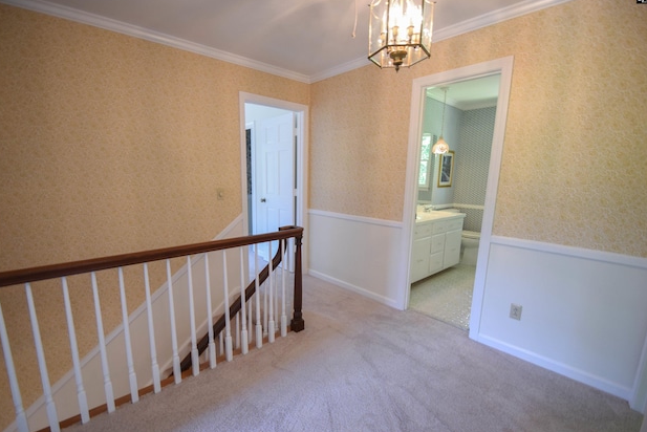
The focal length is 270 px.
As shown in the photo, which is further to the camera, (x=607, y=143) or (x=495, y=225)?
(x=495, y=225)

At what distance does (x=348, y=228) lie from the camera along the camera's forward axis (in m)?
3.10

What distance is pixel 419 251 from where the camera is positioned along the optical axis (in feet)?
10.4

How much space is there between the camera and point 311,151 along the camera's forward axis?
11.2 feet

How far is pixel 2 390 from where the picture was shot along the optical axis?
6.26 ft

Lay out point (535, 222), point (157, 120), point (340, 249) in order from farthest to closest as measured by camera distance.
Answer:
point (340, 249) > point (157, 120) > point (535, 222)

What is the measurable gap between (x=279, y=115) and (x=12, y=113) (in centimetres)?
243

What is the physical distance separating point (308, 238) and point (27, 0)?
3.04 m

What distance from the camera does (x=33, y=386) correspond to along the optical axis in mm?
2008

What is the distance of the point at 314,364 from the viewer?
6.13ft

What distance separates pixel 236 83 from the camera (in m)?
2.80

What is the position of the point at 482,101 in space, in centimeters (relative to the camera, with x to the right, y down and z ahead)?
(230, -166, 396)

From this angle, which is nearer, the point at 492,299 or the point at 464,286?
the point at 492,299

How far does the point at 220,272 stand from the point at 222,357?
1.12 meters

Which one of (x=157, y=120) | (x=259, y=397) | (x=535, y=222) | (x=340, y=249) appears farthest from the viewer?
(x=340, y=249)

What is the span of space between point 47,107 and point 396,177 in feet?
9.10

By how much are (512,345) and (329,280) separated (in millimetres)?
1880

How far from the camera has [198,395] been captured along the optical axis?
1.58 meters

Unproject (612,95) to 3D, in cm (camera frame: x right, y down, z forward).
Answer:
(165, -69, 157)

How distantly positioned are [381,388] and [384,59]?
1.89 m

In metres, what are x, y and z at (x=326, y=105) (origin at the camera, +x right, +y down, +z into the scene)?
(0.04, -1.29, 3.19)

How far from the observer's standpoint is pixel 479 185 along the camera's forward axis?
4.23 m

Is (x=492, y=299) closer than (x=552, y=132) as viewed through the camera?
No
